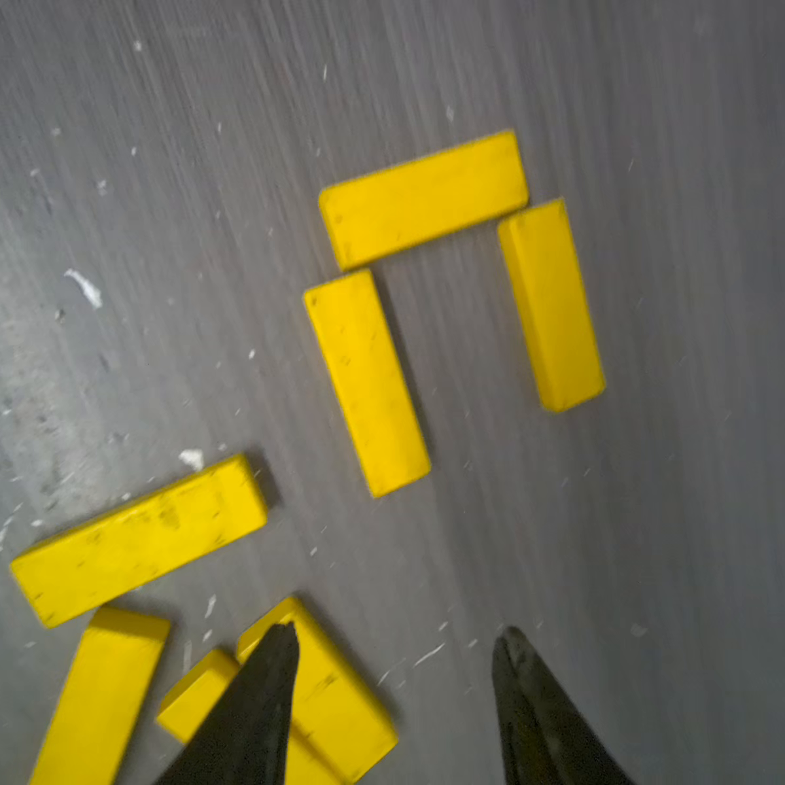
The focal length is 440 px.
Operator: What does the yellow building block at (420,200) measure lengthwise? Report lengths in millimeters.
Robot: about 89 millimeters
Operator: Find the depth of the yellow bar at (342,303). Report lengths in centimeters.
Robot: about 18.0 centimeters
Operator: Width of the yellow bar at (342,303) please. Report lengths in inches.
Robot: about 1.1 inches
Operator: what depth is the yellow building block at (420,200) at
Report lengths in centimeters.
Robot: about 18.4 centimeters
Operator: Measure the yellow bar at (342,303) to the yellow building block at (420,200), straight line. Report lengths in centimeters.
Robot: about 5.2 centimeters
